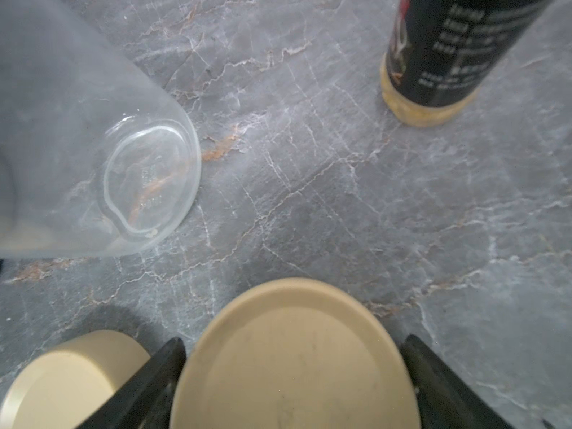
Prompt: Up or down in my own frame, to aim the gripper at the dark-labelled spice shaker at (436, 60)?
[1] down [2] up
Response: 2

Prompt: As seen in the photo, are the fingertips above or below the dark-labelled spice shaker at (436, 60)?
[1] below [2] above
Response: 1

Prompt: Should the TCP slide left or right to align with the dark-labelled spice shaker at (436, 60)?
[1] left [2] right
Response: 2

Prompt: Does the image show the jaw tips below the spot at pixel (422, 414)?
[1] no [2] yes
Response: 1

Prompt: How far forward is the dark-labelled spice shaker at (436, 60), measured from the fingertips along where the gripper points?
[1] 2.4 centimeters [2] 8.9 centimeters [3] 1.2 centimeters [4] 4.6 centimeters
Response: 1

